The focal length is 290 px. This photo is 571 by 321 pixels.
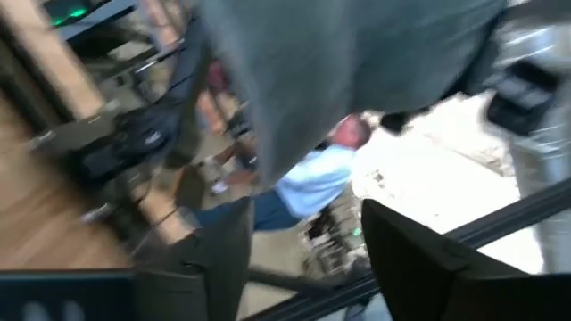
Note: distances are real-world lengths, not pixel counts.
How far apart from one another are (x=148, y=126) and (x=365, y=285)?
408 mm

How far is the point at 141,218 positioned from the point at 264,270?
0.225m

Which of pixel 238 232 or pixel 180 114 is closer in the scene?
pixel 238 232

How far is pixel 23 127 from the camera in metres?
0.346

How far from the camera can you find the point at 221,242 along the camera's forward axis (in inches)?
2.73

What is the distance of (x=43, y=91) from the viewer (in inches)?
15.18

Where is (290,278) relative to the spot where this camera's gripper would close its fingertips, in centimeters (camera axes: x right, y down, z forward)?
(-0.5, 18.6, 40.0)

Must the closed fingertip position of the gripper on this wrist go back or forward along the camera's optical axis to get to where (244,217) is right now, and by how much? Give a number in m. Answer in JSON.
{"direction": "back", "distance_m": 0.022}

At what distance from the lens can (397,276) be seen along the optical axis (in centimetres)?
8.0

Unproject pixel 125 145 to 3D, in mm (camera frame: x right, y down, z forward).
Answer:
(-198, -21, 350)

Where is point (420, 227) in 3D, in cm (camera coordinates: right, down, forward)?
(3.7, 1.8, 8.1)

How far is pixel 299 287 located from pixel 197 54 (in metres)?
0.404

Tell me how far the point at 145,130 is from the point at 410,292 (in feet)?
1.148

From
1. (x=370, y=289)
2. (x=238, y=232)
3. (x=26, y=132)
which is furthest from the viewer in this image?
(x=370, y=289)

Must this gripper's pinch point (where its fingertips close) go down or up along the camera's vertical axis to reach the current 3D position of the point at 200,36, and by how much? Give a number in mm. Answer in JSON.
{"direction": "up", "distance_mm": 186}

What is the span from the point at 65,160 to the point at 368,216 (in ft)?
1.330

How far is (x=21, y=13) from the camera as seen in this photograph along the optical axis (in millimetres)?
435

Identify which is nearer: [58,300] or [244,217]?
[58,300]

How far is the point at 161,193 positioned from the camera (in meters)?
0.576

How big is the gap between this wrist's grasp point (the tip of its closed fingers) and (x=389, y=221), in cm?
3.2

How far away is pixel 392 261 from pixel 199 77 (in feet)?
1.167

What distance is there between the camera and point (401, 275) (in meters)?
0.078

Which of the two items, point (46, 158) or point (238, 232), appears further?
point (46, 158)

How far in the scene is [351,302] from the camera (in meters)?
0.476

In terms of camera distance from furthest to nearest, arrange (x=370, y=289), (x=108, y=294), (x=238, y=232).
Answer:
(x=370, y=289) → (x=238, y=232) → (x=108, y=294)

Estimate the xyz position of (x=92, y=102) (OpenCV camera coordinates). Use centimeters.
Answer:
(-34.1, -10.5, 50.0)

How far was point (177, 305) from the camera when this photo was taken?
0.144 feet
